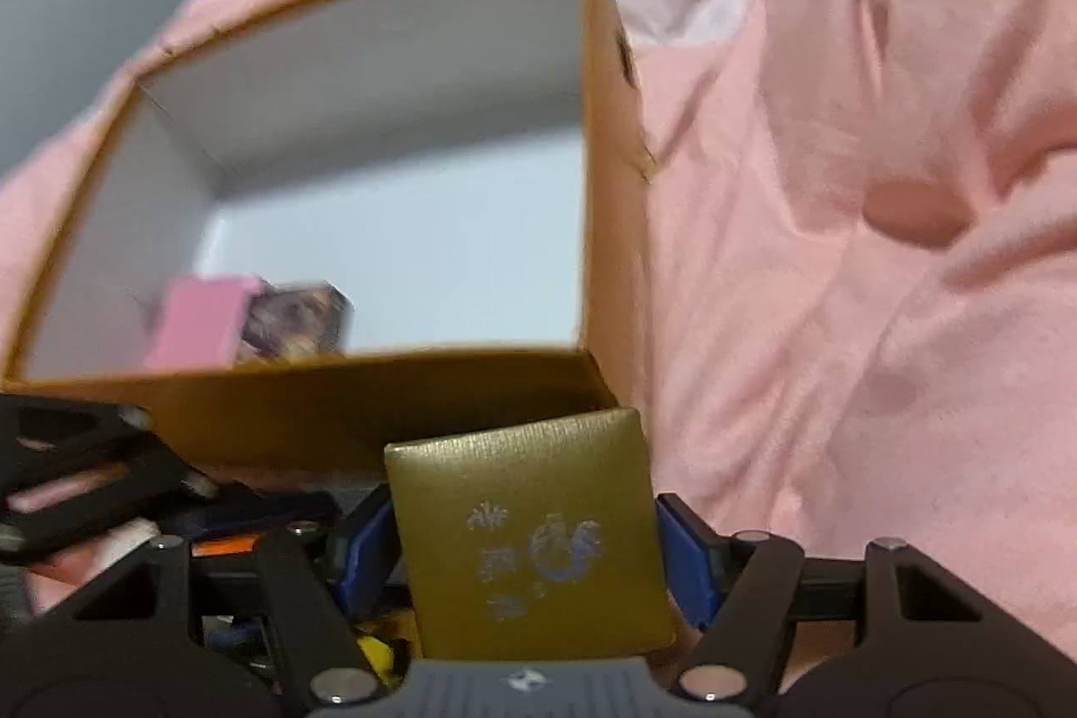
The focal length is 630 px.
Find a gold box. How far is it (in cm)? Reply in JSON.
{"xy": [533, 536], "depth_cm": 12.2}
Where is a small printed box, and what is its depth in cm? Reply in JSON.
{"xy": [299, 314], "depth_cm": 30.2}
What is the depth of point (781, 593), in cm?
7.6
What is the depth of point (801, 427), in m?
0.192
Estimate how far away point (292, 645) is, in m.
0.061
